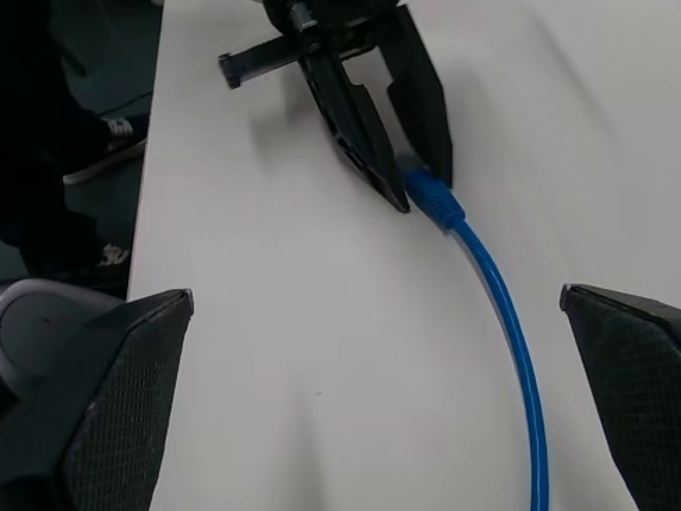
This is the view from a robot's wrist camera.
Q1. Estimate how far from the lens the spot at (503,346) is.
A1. 7.7 in.

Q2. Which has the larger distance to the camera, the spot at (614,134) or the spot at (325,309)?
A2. The spot at (614,134).

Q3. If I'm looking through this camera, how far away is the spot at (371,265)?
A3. 8.5 in.

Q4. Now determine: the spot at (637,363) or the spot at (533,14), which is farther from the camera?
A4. The spot at (533,14).

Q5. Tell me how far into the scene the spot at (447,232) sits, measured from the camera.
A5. 8.8 in.

